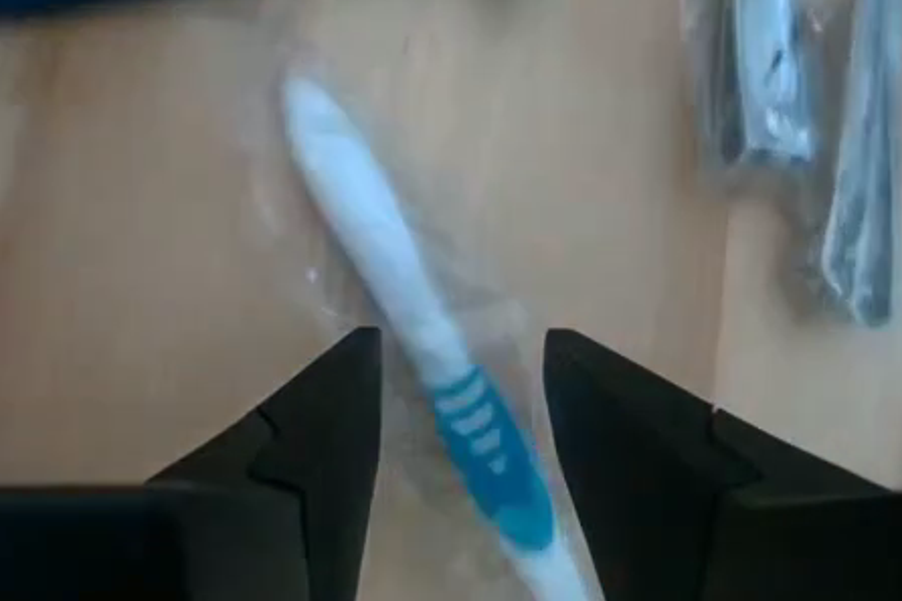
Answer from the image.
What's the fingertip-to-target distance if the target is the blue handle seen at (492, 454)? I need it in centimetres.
It's 1.6 centimetres.
